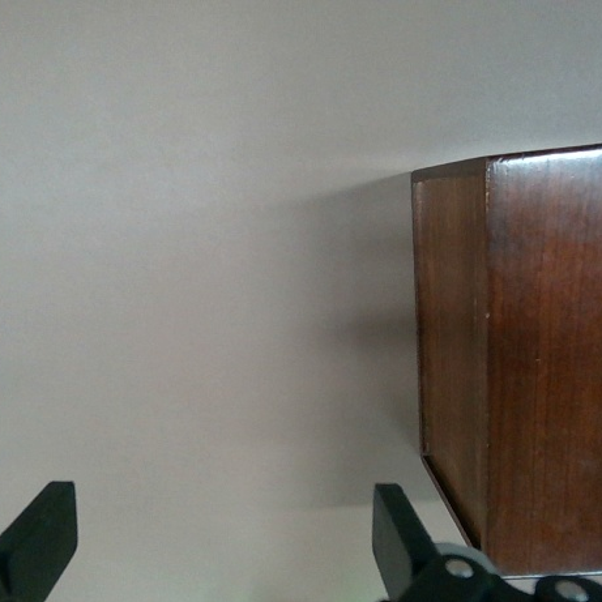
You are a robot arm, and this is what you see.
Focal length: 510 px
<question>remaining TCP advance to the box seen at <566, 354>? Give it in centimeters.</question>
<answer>around 21.4 centimetres</answer>
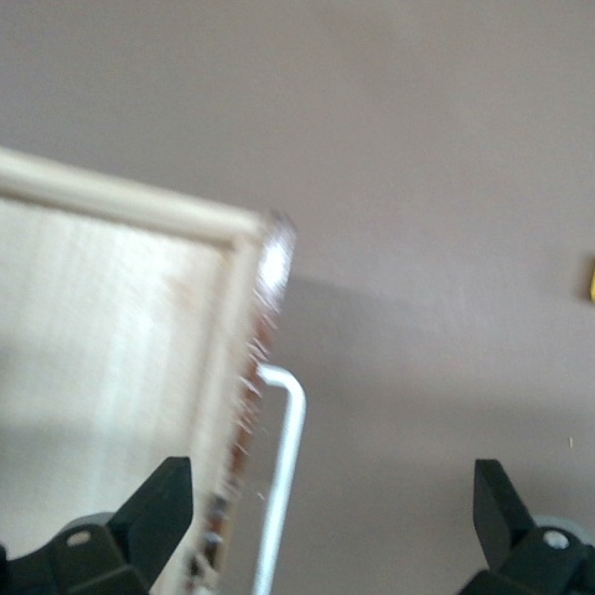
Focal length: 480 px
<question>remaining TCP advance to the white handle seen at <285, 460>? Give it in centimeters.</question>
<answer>around 24.0 centimetres</answer>
